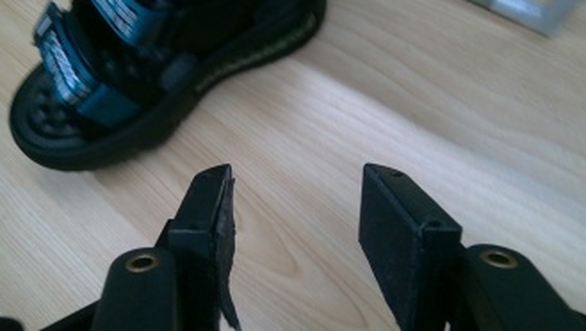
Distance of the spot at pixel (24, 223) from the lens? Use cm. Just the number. 21
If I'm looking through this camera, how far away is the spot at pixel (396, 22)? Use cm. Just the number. 23
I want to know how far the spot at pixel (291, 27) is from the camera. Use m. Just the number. 0.22
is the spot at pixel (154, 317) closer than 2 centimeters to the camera no
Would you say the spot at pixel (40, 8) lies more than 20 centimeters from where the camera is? yes
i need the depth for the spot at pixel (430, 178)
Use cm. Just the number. 20
